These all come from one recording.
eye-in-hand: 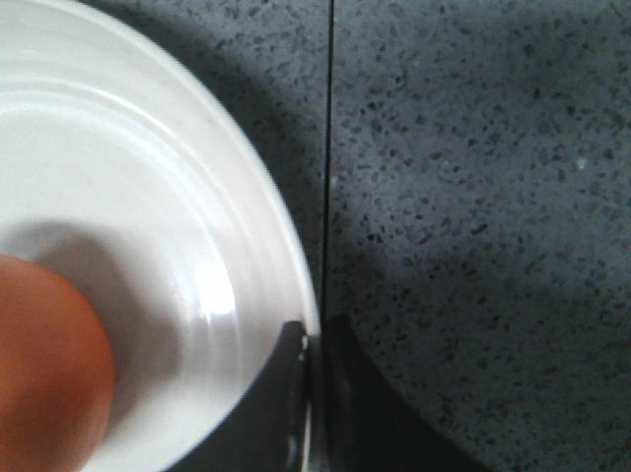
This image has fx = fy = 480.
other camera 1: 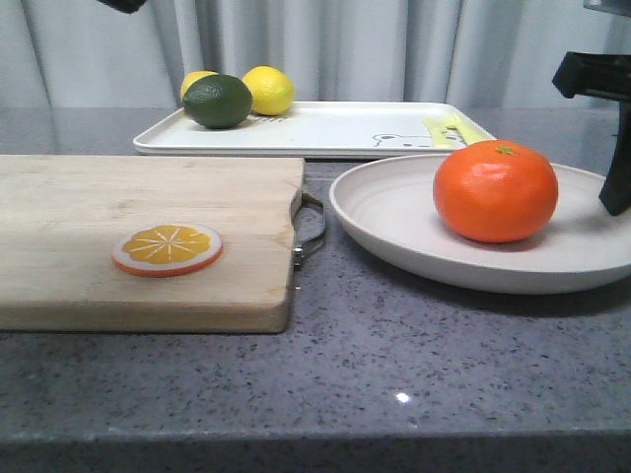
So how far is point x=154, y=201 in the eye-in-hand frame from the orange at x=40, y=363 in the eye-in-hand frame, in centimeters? about 5.0cm
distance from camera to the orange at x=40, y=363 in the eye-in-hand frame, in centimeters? about 11.2cm
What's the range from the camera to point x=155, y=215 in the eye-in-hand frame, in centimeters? about 13.8cm
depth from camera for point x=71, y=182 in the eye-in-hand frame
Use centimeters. about 14.2cm
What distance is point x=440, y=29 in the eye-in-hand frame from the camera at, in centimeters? about 13.4cm
